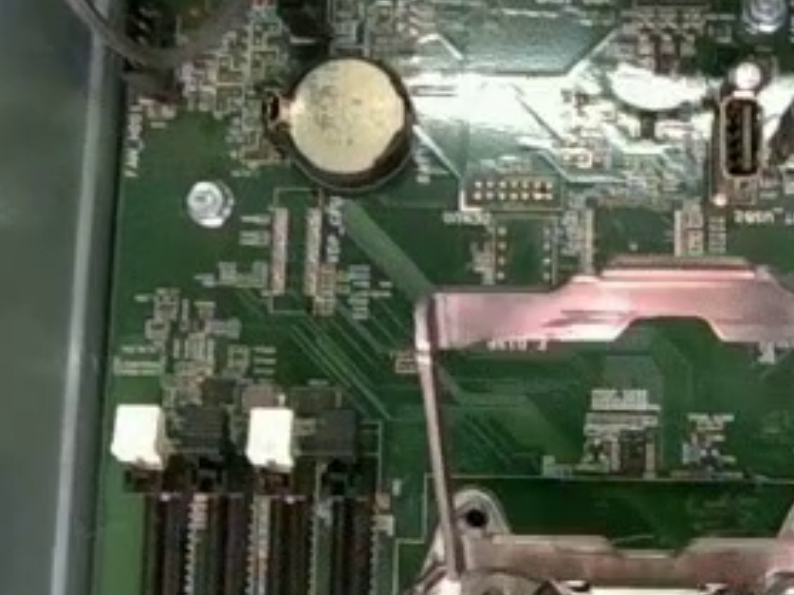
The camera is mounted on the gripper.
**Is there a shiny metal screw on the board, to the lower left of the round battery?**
Yes, there is.

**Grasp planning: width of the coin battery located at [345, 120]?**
22 millimetres.

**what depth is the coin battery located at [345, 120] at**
187 millimetres.

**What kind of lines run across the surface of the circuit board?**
Thin, closely spaced lines run across it, many of them diagonally.

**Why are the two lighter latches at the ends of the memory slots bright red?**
They aren't red; the two lighter latches are white.

